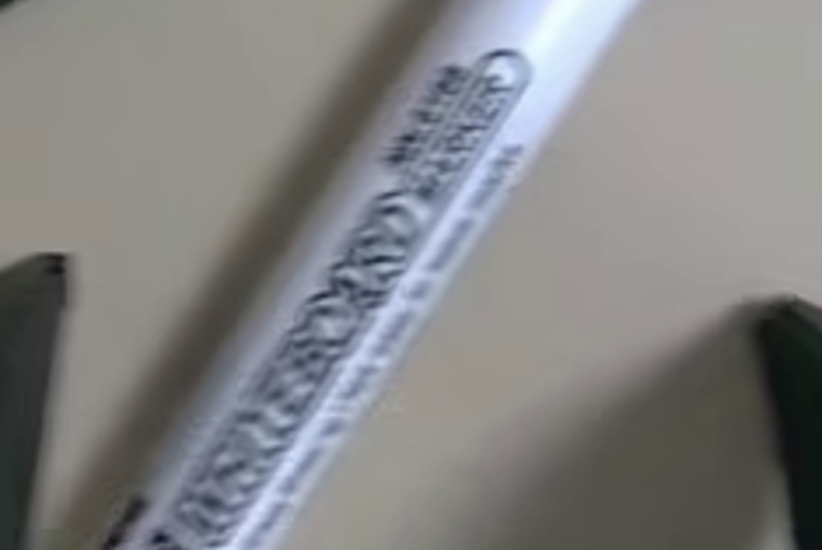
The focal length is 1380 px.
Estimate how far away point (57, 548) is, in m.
0.138
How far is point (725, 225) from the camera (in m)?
0.136
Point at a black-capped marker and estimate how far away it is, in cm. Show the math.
Position in the image: (309, 317)
Edge pixels: (238, 318), (370, 405)
Apparent size = √((370 - 238)² + (405 - 318)²) = 158 px
True size ≈ 1.4 cm
Distance = focal length · true size / apparent size = 1380 · 1.4 / 158 = 12.2 cm
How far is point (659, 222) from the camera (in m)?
0.136
